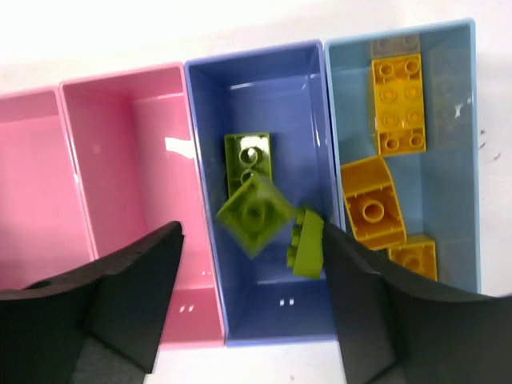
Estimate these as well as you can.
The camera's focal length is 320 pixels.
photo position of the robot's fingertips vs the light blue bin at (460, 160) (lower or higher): lower
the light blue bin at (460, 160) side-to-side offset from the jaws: 118 millimeters to the right
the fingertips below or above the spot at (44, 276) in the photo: above
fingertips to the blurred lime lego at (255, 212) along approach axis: 36 millimeters
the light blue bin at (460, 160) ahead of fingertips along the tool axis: 46 millimeters
